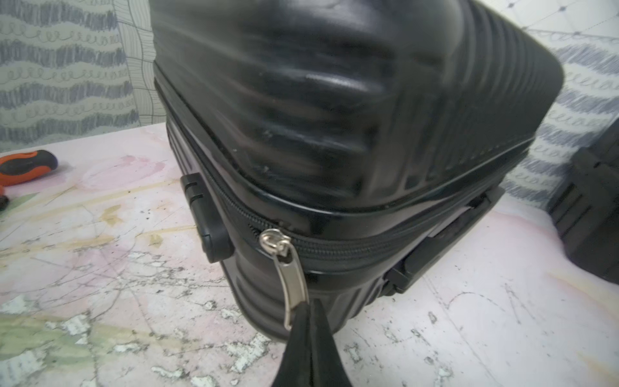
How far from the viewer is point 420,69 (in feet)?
0.224

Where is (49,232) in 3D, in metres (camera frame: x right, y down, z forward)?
(-0.263, 0.042, 0.221)

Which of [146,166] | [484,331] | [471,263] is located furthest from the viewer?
[146,166]

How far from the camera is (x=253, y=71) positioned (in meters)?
0.067

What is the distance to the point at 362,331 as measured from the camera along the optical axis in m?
0.188

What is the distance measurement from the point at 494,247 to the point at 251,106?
0.383 meters

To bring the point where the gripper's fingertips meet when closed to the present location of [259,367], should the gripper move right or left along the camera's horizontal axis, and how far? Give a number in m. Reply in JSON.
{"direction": "left", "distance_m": 0.034}

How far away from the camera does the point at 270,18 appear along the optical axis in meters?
0.061

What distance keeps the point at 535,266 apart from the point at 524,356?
15.3 cm

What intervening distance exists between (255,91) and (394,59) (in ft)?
0.140

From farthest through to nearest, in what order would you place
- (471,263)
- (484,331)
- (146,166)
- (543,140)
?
(543,140), (146,166), (471,263), (484,331)

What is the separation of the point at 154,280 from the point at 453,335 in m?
0.275

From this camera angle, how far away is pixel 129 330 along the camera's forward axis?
0.164 metres

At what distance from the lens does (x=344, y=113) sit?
0.217 ft

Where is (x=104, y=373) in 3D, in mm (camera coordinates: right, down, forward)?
(-133, 113, 143)

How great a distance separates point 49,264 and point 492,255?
1.621 ft

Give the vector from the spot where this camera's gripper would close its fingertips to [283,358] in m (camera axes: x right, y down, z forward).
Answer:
(-0.007, -0.003, -0.030)

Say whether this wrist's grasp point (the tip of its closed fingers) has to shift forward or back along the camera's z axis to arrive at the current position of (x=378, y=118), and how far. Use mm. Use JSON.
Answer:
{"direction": "back", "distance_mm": 26}

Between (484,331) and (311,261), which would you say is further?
(484,331)

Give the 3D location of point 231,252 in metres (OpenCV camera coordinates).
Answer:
(-0.047, 0.037, 0.136)

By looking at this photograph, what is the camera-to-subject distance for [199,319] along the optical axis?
0.177 meters

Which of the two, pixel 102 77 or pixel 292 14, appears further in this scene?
pixel 102 77

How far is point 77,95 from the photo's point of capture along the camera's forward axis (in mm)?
403

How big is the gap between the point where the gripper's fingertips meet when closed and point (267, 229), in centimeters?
3.8

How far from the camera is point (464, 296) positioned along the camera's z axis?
0.232 m

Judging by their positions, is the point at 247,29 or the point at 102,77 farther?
the point at 102,77

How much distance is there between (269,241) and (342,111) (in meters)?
0.059
